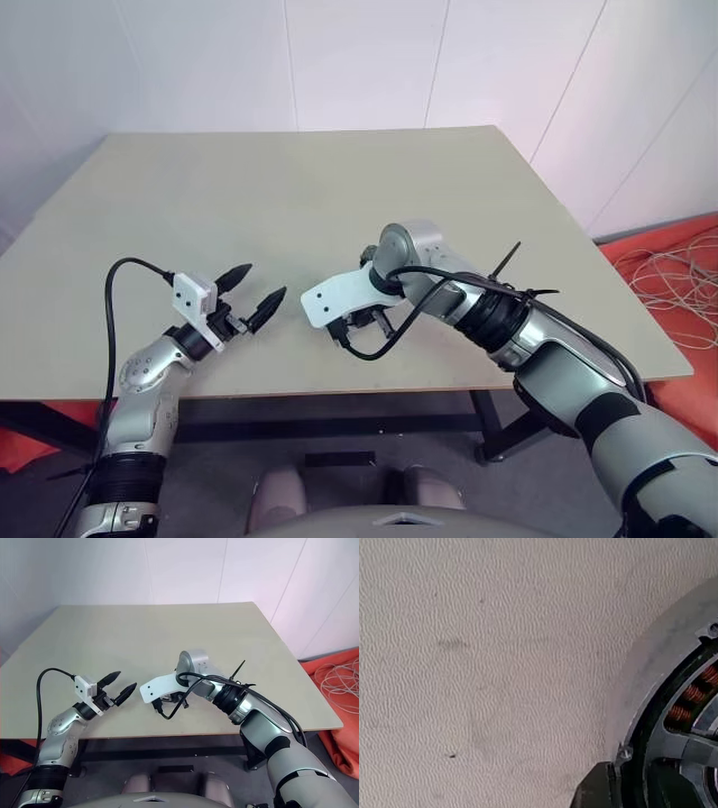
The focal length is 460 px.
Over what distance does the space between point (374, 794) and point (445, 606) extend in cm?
6.5

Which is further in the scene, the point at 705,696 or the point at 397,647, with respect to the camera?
the point at 397,647

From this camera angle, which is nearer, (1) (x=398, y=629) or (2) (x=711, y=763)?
(2) (x=711, y=763)

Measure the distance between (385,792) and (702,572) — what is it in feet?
0.399

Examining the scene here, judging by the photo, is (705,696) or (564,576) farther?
(564,576)

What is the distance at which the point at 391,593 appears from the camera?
0.136 metres

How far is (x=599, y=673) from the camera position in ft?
0.474

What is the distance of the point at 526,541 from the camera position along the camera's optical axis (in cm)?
13.5

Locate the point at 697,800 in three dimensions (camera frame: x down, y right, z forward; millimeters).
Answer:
(23, 28, 78)

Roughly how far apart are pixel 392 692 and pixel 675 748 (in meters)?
0.086

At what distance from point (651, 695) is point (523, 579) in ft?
0.189

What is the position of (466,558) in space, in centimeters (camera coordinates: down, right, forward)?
(-3.2, -2.0, 13.5)

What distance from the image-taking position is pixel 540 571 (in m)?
0.137

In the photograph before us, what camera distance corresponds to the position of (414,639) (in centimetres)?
13.9

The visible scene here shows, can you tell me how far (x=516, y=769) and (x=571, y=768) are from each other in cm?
1.8

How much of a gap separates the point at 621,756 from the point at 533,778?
56 mm

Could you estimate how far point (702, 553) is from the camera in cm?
13.8

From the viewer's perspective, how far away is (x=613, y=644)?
14.3 cm

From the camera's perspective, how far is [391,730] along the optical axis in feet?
0.479

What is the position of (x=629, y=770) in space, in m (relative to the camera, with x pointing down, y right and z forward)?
(0.023, 0.021, 0.104)

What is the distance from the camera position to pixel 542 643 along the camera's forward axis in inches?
5.57
